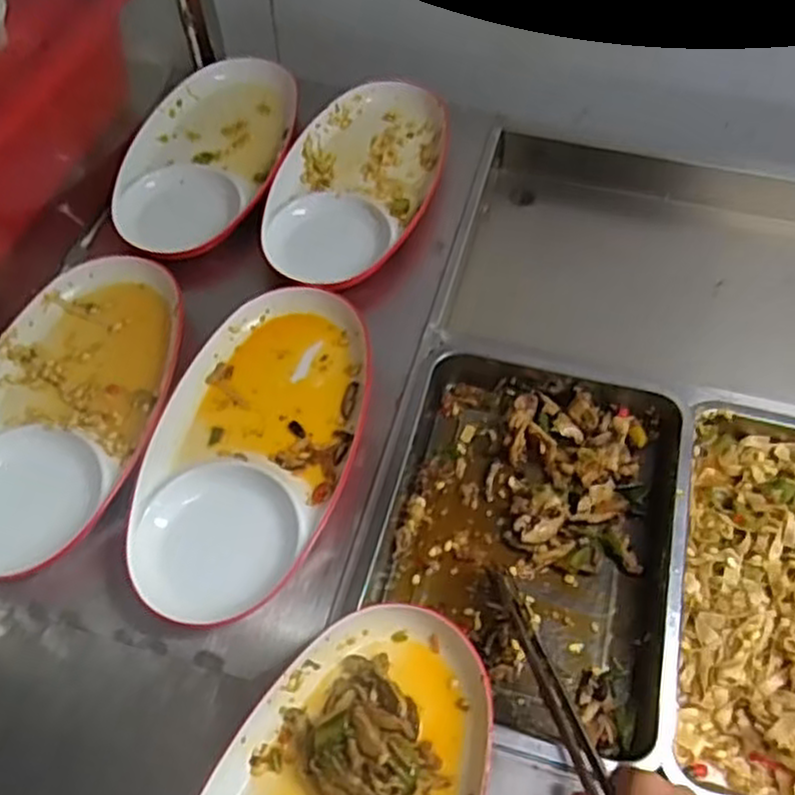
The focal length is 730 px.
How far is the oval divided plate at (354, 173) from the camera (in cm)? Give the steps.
Edge pixels: (419, 86), (295, 282)
True size ≈ 28.0 cm
Size in the image = √((419 - 295)² + (282 - 86)²) = 232 px
Distance = focal length · true size / size in the image = 730 · 28.0 / 232 = 88.1 cm
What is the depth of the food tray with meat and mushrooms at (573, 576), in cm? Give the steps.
Edge pixels: (525, 365), (528, 737)
True size ≈ 33.6 cm
Size in the image = √((528 - 525)² + (737 - 365)²) = 372 px
Distance = focal length · true size / size in the image = 730 · 33.6 / 372 = 65.9 cm
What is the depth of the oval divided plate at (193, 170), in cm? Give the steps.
Edge pixels: (268, 60), (150, 256)
True size ≈ 28.4 cm
Size in the image = √((268 - 150)² + (256 - 60)²) = 229 px
Distance = focal length · true size / size in the image = 730 · 28.4 / 229 = 90.5 cm
